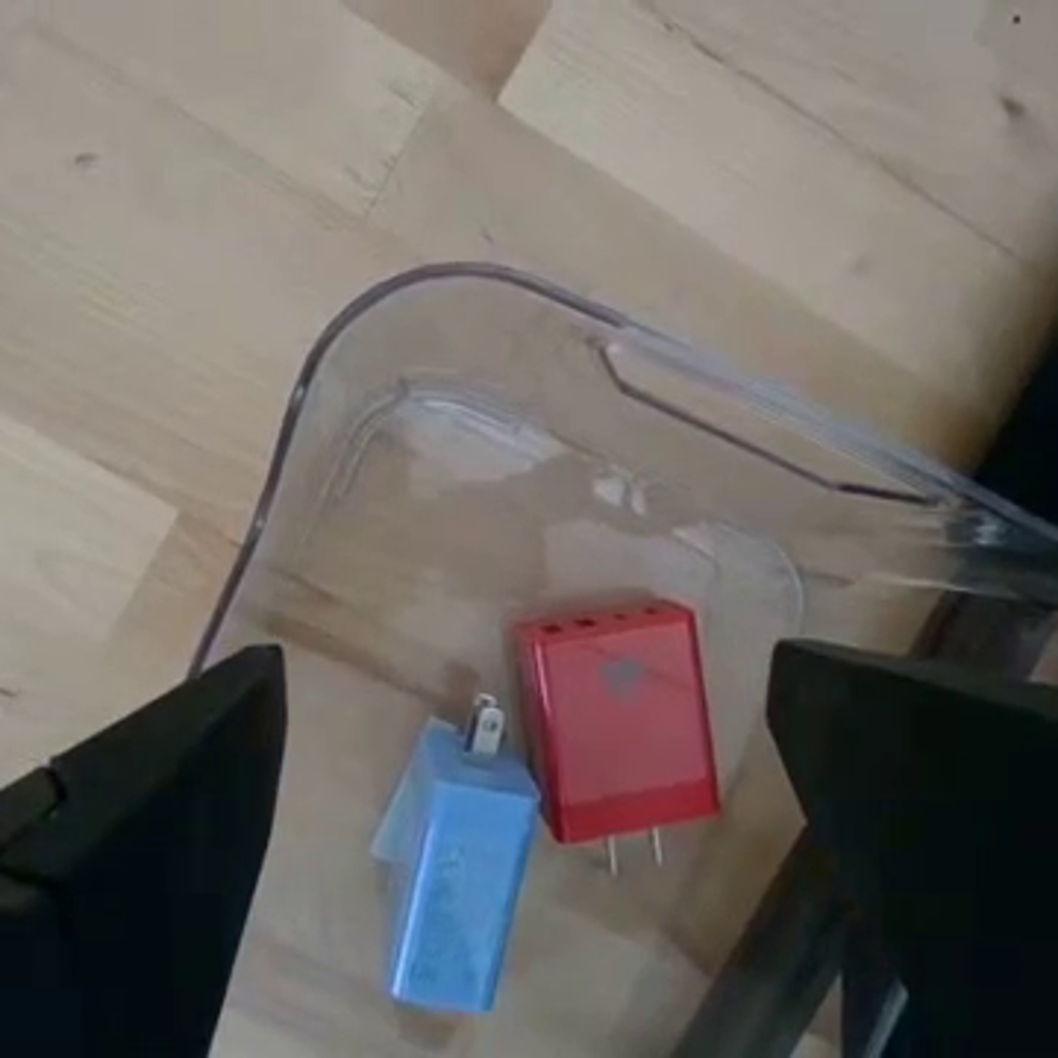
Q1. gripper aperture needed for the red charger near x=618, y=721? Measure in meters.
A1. My estimate is 0.048 m.

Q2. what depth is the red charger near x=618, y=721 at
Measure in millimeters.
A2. 255 mm from the camera.

